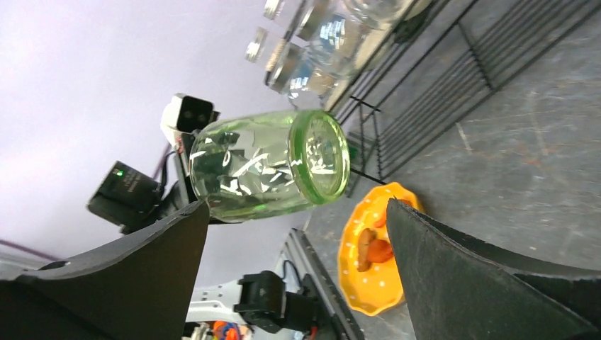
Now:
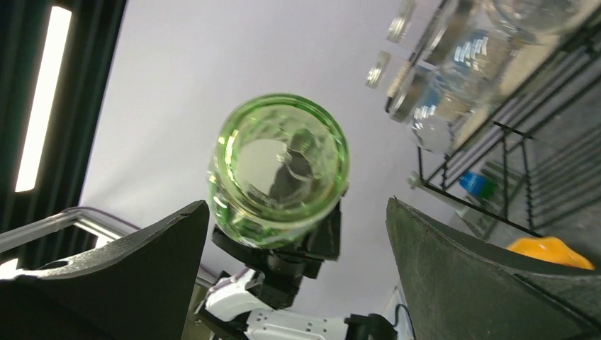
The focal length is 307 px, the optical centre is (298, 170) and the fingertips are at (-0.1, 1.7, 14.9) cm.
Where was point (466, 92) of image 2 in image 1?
[332, 66]
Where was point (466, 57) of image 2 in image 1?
[330, 35]
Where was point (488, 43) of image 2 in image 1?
[345, 25]
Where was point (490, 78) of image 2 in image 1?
[349, 57]
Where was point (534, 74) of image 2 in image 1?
[377, 53]
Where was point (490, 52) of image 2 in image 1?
[347, 34]
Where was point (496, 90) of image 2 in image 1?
[352, 65]
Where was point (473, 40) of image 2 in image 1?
[334, 21]
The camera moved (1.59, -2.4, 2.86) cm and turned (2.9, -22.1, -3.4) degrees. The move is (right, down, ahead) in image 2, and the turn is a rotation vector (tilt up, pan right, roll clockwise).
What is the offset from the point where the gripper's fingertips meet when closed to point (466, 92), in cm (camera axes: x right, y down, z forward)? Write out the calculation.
Match in image 1: (332, 66)
Lens distortion: small
With the camera's turn undone = (332, 66) rotated by (-2.9, 22.1, 3.4) degrees = (469, 77)
Parallax in y = 77 - 92 = -15 px
Pixels from centre = 77 - 170 = -93 px
Depth = (focal length * move down - pixels from centre * move ahead) / parallax = (307 * (-2.4) - (-93) * 2.86) / (-15) = (-736.8 - (-265.98)) / (-15) = -470.82 / (-15) = 31.4 cm
Right of the camera: about 17.3 cm
Down from the camera: about -8.1 cm
From the fingertips = (right, down, depth) - fingertips = (17.3, -8.1, 31.4) - (-0.1, 1.7, 14.9) = (17.4, -9.8, 16.5) cm
If I closed now, would that point be between the fingertips? no
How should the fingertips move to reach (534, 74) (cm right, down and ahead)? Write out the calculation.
Match in image 1: (377, 53)
Lens distortion: small
With the camera's turn undone = (377, 53) rotated by (-2.9, 22.1, 3.4) degrees = (530, 58)
Parallax in y = 58 - 74 = -16 px
Pixels from centre = 58 - 170 = -112 px
Depth = (focal length * move down - pixels from centre * move ahead) / parallax = (307 * (-2.4) - (-112) * 2.86) / (-16) = (-736.8 - (-320.32)) / (-16) = -416.48 / (-16) = 26.0 cm
Right of the camera: about 20.2 cm
Down from the camera: about -8.3 cm
From the fingertips = (right, down, depth) - fingertips = (20.2, -8.3, 26.0) - (-0.1, 1.7, 14.9) = (20.3, -10.0, 11.1) cm
If I closed now, would that point be between the fingertips? no
